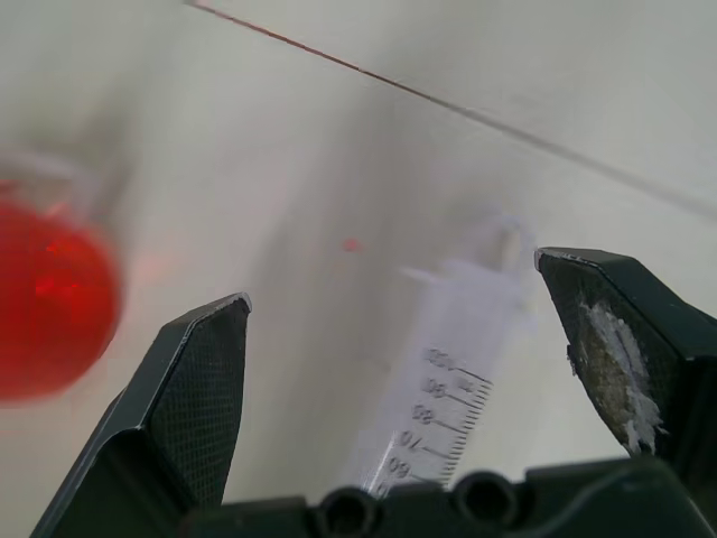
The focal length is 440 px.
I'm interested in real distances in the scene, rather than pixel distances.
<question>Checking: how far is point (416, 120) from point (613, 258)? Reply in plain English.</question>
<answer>Between point (416, 120) and point (613, 258), the distance is 5.0 inches.</answer>
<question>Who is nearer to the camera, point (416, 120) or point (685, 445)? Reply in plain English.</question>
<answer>Comparing how far point (416, 120) and point (685, 445) are from the camera, the nearer is point (685, 445).</answer>
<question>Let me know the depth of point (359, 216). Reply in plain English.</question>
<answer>The distance from the camera to point (359, 216) is 6.9 inches.</answer>
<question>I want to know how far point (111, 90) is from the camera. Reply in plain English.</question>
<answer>The picture puts point (111, 90) at a depth of 7.8 inches.</answer>
